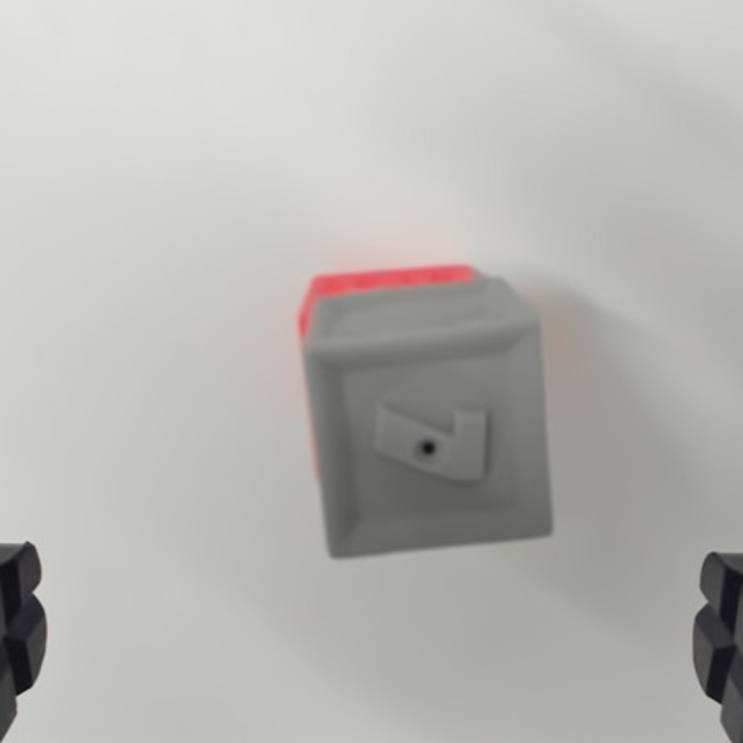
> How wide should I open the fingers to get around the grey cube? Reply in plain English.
That'd be about 2.1 inches.
